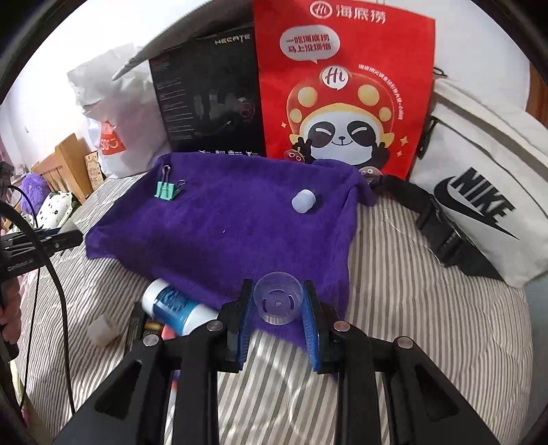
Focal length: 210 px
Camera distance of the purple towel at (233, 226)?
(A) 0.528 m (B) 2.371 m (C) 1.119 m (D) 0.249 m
(D)
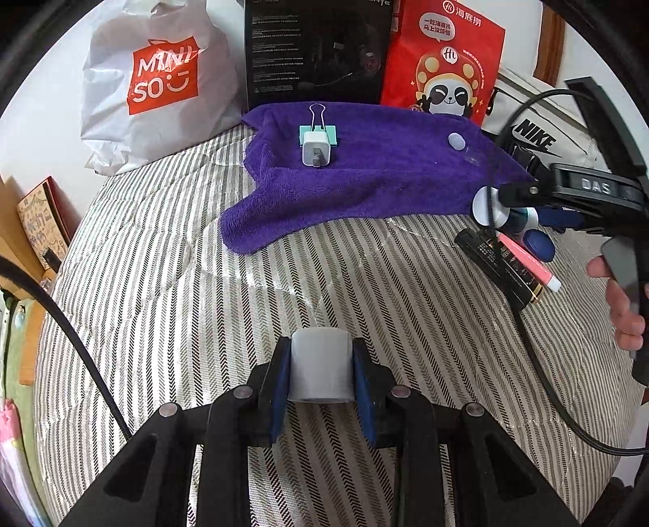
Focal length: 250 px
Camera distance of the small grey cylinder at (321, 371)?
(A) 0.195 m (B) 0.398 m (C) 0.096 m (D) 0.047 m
(C)
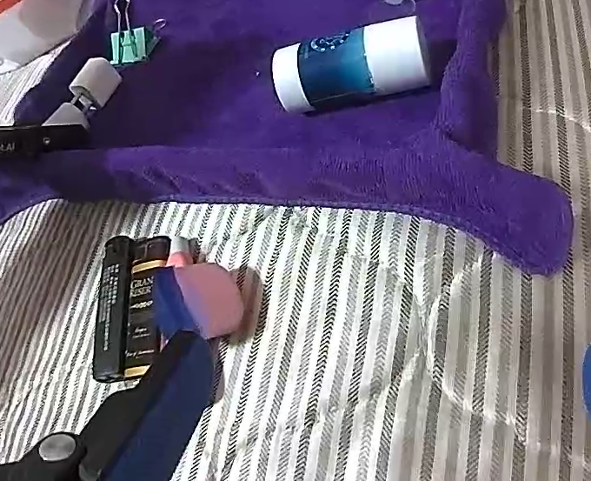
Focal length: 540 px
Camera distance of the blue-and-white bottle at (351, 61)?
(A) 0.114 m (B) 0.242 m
(B)
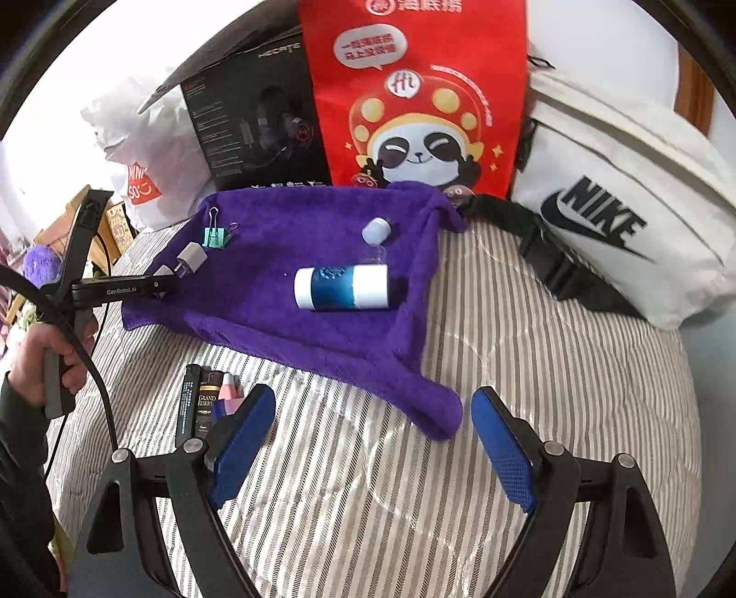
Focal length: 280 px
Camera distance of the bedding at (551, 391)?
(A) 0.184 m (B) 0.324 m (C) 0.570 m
(A)
